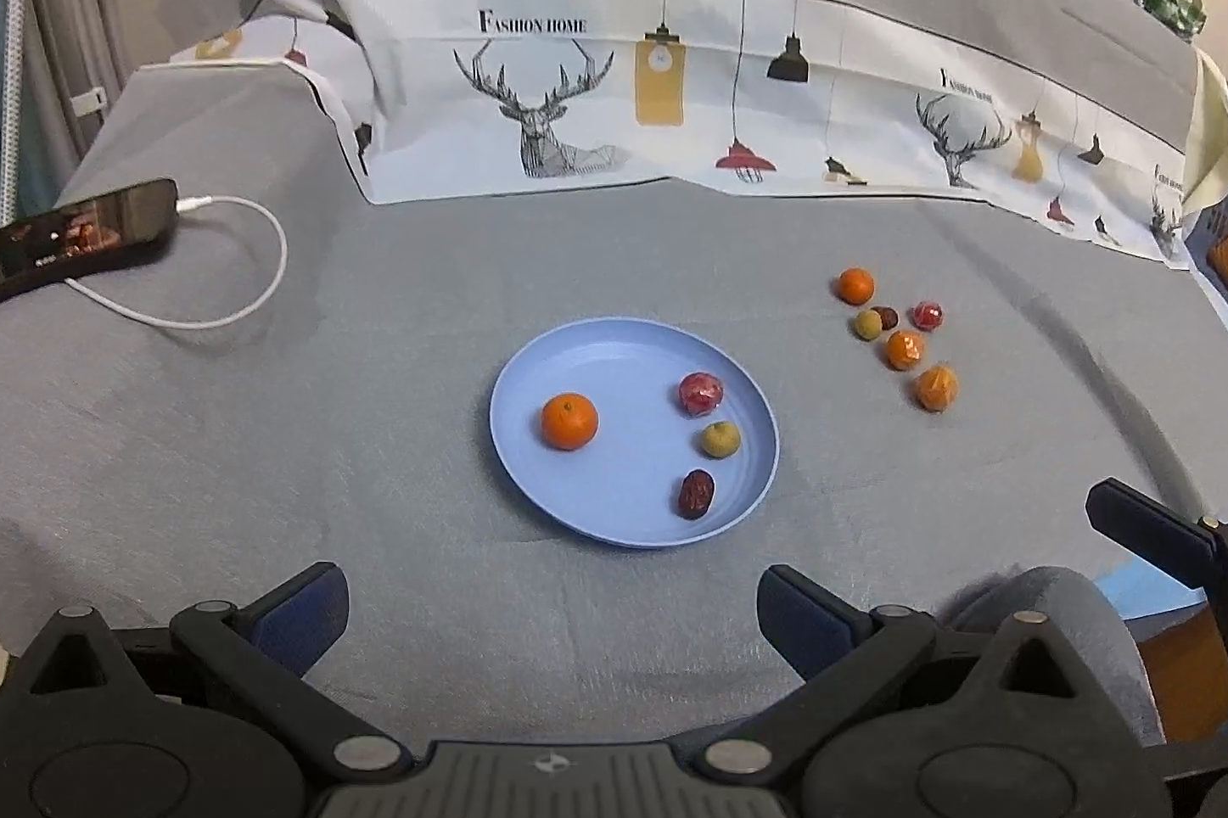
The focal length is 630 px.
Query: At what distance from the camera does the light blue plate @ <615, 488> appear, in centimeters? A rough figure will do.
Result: Around 41 centimeters
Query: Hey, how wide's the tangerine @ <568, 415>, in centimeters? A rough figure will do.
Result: Around 4 centimeters
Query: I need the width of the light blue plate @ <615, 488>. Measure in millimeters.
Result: Around 198 millimeters
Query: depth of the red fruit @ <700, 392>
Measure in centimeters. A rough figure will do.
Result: Around 44 centimeters
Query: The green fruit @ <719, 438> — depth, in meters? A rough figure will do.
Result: Around 0.42 meters
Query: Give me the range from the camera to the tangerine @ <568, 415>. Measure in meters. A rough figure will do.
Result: Around 0.41 meters
